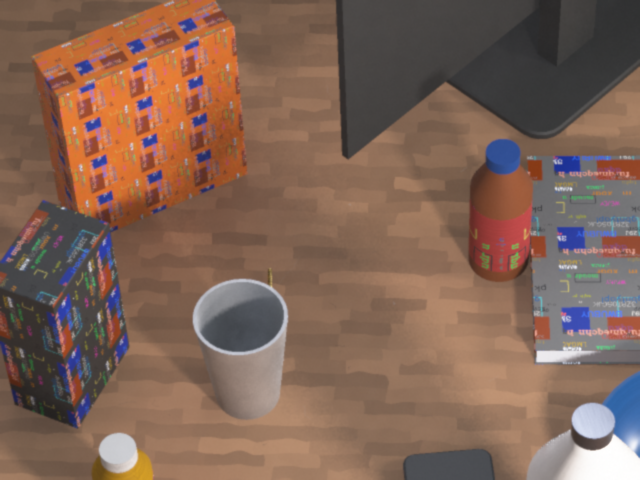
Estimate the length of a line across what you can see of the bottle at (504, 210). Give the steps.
Real size ≈ 5.5 cm
Opposite edges: (469, 209), (531, 211)
Size in pixels = √((531 - 469)² + (211 - 209)²) = 62 px
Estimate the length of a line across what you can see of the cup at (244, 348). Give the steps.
Real size ≈ 7.2 cm
Opposite edges: (205, 361), (285, 336)
Size in pixels = √((285 - 205)² + (361 - 336)²) = 84 px
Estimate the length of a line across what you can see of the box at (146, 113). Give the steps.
Real size ≈ 18.5 cm
Opposite edges: (49, 152), (238, 77)
Size in pixels = √((238 - 49)² + (152 - 77)²) = 203 px
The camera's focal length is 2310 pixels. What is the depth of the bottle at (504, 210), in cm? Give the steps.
Distance from the camera = focal length · real size / size in pixels = 2310 · 5.5 / 62 = 204.9 cm
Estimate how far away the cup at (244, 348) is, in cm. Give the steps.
Distance from the camera = focal length · real size / size in pixels = 2310 · 7.2 / 84 = 198.0 cm
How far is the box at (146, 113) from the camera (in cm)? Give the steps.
Distance from the camera = focal length · real size / size in pixels = 2310 · 18.5 / 203 = 210.5 cm
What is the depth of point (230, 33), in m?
2.036
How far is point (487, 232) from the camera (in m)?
2.047
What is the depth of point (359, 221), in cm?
214.8
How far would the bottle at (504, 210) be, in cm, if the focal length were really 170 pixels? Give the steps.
Distance from the camera = focal length · real size / size in pixels = 170 · 5.5 / 62 = 15.1 cm
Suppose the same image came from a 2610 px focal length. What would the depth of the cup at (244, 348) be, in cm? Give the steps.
Distance from the camera = focal length · real size / size in pixels = 2610 · 7.2 / 84 = 223.7 cm
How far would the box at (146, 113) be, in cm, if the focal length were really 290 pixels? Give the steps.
Distance from the camera = focal length · real size / size in pixels = 290 · 18.5 / 203 = 26.4 cm
